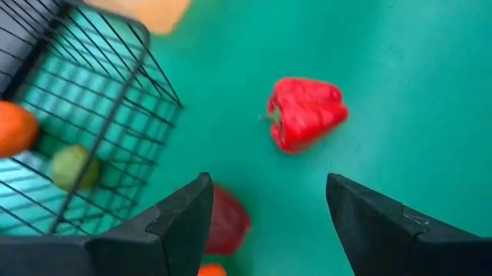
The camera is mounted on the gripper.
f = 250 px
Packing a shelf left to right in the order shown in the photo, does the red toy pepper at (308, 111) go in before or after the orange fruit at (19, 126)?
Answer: after
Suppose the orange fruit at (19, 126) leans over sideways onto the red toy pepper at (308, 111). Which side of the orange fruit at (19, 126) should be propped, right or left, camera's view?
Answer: right
